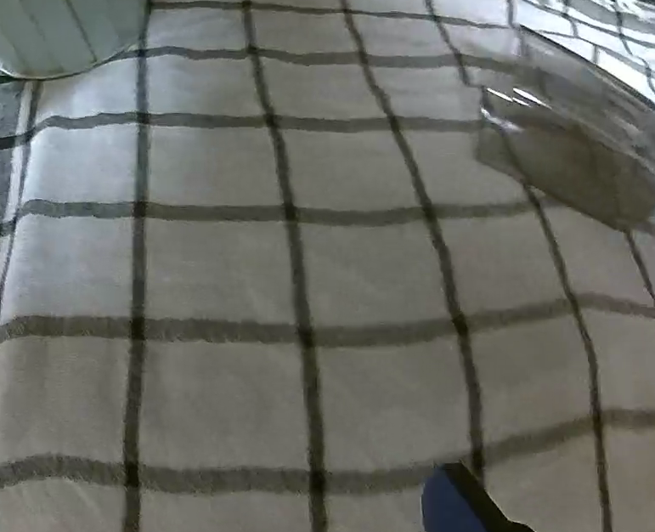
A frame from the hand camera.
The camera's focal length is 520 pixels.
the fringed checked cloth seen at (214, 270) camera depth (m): 0.192
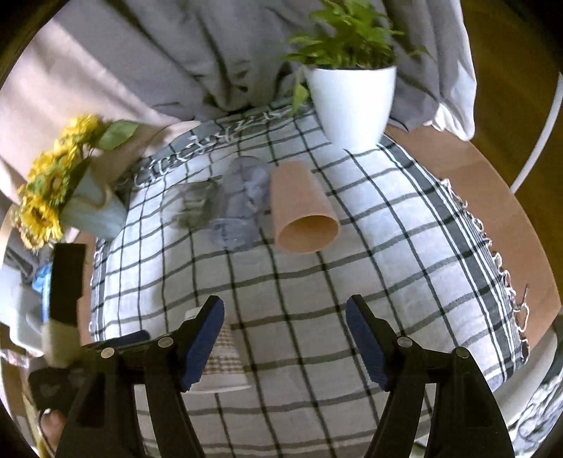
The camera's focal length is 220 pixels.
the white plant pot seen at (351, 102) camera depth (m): 0.231
